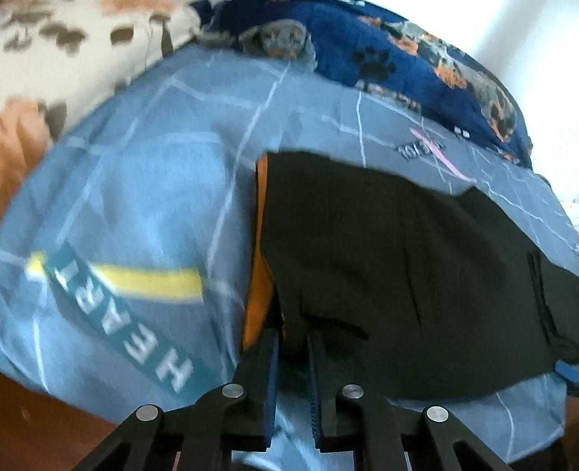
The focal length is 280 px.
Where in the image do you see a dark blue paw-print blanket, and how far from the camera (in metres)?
(402, 62), 0.390 metres

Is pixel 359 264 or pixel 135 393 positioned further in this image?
pixel 359 264

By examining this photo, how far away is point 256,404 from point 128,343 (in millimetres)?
104

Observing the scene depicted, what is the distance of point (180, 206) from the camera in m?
0.181

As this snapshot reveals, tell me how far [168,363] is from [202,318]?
3.4 cm

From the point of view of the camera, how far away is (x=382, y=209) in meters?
0.202

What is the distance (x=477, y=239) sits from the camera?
0.733 ft

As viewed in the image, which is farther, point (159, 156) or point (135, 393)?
point (159, 156)

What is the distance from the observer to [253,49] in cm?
41.2

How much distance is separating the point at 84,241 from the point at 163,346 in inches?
3.78

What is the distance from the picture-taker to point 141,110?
24.4cm

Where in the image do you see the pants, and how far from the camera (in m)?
(402, 275), 0.174 m

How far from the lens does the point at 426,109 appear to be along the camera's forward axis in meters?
0.435

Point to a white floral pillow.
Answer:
(32,76)

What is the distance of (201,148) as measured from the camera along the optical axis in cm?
20.8

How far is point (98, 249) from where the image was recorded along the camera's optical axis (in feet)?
0.513

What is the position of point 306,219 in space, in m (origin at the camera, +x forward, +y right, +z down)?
(0.179, 0.011, -0.010)

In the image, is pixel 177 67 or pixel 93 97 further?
pixel 177 67

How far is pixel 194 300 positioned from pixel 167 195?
8.2 cm

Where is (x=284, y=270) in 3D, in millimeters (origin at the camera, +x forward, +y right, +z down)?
(152, -3, 19)
